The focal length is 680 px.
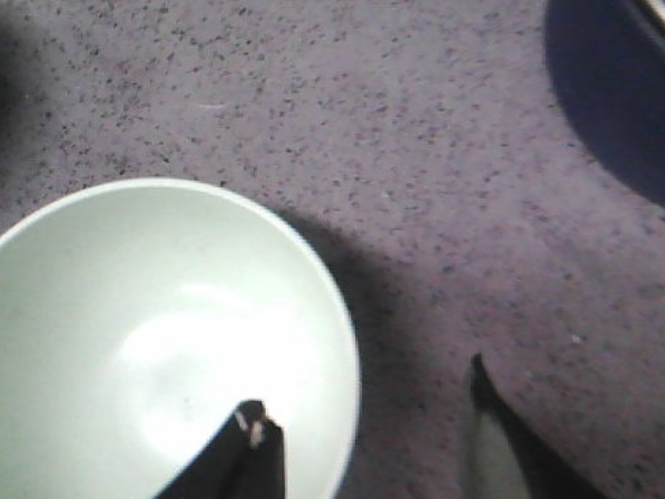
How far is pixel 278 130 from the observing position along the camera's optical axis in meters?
0.277

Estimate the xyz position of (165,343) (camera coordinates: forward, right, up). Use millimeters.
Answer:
(252, -61, -35)

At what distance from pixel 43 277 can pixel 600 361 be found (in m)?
0.192

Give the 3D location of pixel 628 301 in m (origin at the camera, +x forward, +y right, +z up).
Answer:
(0.242, 0.107, -0.019)

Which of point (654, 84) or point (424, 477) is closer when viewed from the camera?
point (654, 84)

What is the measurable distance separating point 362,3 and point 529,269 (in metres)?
0.132

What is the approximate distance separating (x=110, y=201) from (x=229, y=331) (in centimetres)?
6.7

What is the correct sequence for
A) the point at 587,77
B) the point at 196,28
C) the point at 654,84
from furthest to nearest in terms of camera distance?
the point at 196,28, the point at 587,77, the point at 654,84

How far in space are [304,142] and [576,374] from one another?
0.445 feet

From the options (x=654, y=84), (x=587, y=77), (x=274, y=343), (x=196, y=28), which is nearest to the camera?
(x=654, y=84)

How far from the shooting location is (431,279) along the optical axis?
0.253m

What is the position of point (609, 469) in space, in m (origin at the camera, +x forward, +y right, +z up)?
(0.228, 0.094, -0.075)

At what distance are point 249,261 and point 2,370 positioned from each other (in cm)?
8.6

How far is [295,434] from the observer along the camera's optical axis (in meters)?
0.233

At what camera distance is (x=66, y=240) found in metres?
0.218

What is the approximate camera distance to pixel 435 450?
23.6cm

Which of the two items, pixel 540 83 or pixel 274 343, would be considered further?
pixel 540 83

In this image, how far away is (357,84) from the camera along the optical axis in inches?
10.95

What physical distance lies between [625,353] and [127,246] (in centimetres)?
17.6

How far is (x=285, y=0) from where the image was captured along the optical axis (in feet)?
0.957

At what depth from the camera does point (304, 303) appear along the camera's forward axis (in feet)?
0.723

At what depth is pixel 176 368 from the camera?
0.251 m
